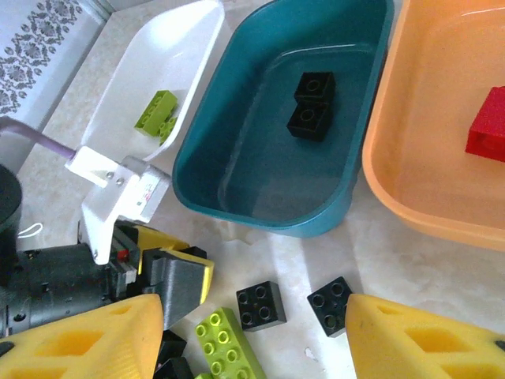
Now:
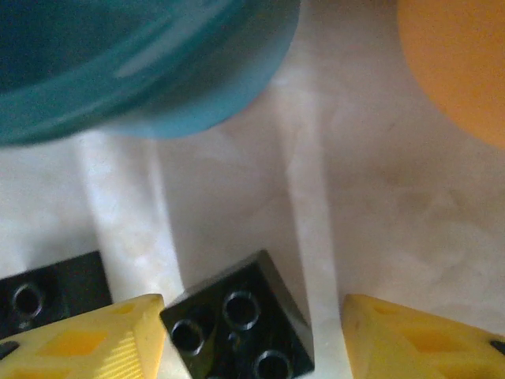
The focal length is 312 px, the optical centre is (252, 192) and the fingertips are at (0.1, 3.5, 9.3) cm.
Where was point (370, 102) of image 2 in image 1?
[383, 222]
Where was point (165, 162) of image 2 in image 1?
[305, 247]
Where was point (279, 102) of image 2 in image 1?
[348, 224]
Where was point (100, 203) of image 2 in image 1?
[279, 265]
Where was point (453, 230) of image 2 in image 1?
[424, 268]
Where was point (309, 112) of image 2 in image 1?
[360, 227]
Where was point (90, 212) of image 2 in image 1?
[274, 269]
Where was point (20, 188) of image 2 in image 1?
[247, 260]
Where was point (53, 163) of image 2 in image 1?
[260, 250]
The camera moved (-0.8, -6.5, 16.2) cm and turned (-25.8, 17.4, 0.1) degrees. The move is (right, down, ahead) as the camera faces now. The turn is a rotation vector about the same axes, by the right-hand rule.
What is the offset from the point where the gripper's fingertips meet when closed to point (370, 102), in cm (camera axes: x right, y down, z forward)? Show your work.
Match in image 1: (383, 222)
Lens distortion: small
Without the rotation = (383, 222) rotated by (25.8, -17.4, -0.1) degrees = (284, 79)
Shift in x = 284 - 370 = -86 px
Pixels from centre = 284 - 252 = 32 px
Depth = (focal length × move right - pixels from centre × move ahead) / shift = (312 × (-0.8) - 32 × 16.2) / (-86) = (-249.6 - 518.4) / (-86) = -768 / (-86) = 8.9 cm
Right of the camera = (x - centre x) × depth / focal length = (370 - 252) × 8.9 / 312 = 3.4 cm
Down from the camera = (y - centre y) × depth / focal length = (102 - 192) × 8.9 / 312 = -2.6 cm
From the fingertips = (right, down, depth) - fingertips = (3.4, -2.6, 8.9) - (0.1, 3.5, 9.3) = (3.3, -6.1, -0.4) cm
Between the fingers? no
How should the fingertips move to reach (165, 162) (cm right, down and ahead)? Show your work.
Match in image 1: (305, 247)
Lens distortion: small
Without the rotation = (305, 247) rotated by (25.8, -17.4, -0.1) degrees = (208, 103)
Shift in y = 103 - 162 = -59 px
Pixels from centre = 103 - 192 = -89 px
Depth = (focal length × move down - pixels from centre × move ahead) / shift = (312 × (-6.5) - (-89) × 16.2) / (-59) = (-2028 - (-1441.8)) / (-59) = -586.2 / (-59) = 9.9 cm
Right of the camera = (x - centre x) × depth / focal length = (165 - 252) × 9.9 / 312 = -2.8 cm
Down from the camera = (y - centre y) × depth / focal length = (162 - 192) × 9.9 / 312 = -1.0 cm
From the fingertips = (right, down, depth) - fingertips = (-2.8, -1.0, 9.9) - (0.1, 3.5, 9.3) = (-2.9, -4.5, 0.6) cm
Between the fingers? no
